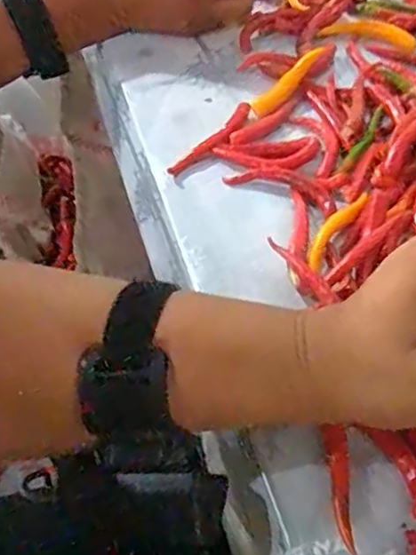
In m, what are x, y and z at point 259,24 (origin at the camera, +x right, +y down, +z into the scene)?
(0.039, -0.193, 0.462)

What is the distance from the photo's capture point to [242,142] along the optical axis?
38.7 cm

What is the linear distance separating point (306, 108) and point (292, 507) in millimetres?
264

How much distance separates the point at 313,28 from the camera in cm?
46.5

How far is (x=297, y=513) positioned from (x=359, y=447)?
0.040 m

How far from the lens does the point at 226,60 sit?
44.7 centimetres

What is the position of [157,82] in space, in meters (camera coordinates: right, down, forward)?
(-0.034, -0.137, 0.433)

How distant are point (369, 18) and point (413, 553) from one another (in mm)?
383

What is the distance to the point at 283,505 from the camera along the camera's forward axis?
259 millimetres

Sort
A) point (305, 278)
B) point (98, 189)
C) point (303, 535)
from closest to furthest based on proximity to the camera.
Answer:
point (303, 535)
point (305, 278)
point (98, 189)

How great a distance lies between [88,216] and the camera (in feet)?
1.868

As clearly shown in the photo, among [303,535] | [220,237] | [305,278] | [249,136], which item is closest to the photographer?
[303,535]

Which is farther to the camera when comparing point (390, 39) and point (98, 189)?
point (98, 189)

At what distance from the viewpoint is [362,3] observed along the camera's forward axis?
477 millimetres

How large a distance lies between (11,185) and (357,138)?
373mm

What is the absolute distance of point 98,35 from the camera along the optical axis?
46.5 cm

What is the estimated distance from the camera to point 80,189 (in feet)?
1.845

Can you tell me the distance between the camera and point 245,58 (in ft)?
1.473

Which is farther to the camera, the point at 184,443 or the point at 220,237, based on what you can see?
the point at 220,237

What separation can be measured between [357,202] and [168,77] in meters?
0.172

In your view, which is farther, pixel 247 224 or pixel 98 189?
pixel 98 189

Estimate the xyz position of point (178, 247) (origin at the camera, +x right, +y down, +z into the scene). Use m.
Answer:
(-0.016, -0.017, 0.348)

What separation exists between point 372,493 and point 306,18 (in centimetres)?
36.6
